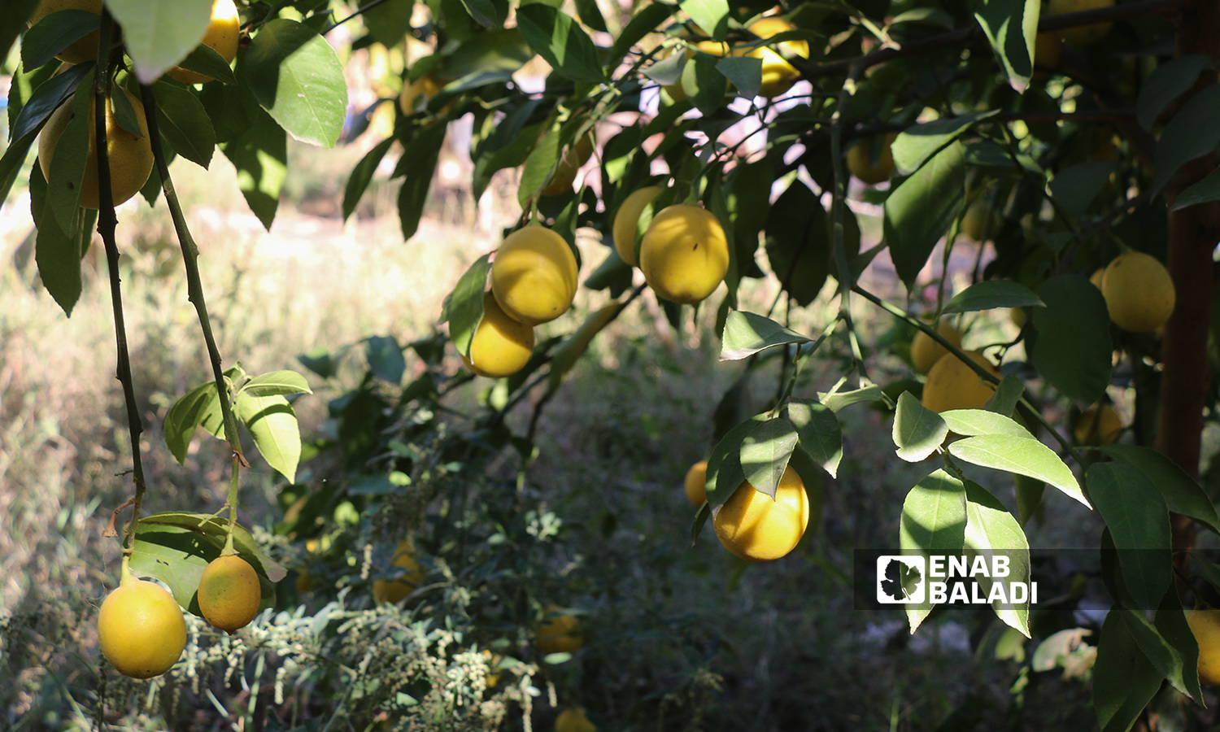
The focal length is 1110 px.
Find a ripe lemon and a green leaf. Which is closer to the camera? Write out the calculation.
Ripe lemon: at (117, 151), depth ~ 73.3 cm
Green leaf: at (932, 527), depth ~ 66.0 cm
Comparison: 66.0 < 73.3
Answer: green leaf
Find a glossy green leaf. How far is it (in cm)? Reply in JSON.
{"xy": [1019, 460], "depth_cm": 65.6}
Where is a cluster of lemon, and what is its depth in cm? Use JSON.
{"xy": [161, 621], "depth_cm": 72.0}
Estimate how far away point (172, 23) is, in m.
0.490
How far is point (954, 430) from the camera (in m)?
0.694
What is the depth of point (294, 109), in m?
0.775
